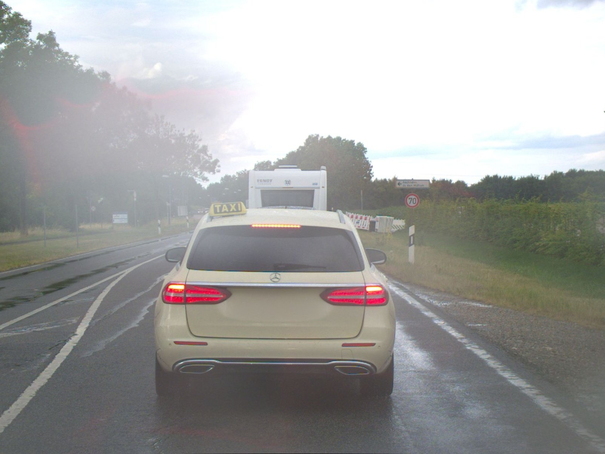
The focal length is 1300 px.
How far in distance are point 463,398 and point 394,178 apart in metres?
43.1

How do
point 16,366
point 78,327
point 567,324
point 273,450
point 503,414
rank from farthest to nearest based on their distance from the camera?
point 567,324 > point 78,327 > point 16,366 > point 503,414 > point 273,450

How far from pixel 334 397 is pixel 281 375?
1.32ft

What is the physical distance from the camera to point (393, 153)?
2109 inches

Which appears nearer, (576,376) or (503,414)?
(503,414)

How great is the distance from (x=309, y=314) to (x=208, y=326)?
2.34ft

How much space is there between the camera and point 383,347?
9.00 m

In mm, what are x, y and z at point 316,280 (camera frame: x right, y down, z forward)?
(100, 374, 9058)

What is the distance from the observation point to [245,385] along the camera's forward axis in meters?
9.03

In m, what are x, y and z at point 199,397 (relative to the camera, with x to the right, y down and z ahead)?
(-0.71, 1.18, 9.00)

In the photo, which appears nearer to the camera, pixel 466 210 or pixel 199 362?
pixel 199 362

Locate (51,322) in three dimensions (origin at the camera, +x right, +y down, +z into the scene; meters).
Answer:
(-3.29, 1.25, 16.98)

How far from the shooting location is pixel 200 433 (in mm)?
8770

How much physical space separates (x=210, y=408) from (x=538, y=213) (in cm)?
3381

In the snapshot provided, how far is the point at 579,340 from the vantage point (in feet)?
50.2

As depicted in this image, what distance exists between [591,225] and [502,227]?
47.5 ft

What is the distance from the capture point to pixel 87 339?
14533 mm

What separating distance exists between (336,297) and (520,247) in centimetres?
3498

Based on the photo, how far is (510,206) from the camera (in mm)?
46754

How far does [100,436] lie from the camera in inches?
335

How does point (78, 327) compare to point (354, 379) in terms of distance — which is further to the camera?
point (78, 327)

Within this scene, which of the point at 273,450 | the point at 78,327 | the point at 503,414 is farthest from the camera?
the point at 78,327

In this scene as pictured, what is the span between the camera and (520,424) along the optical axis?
887 centimetres
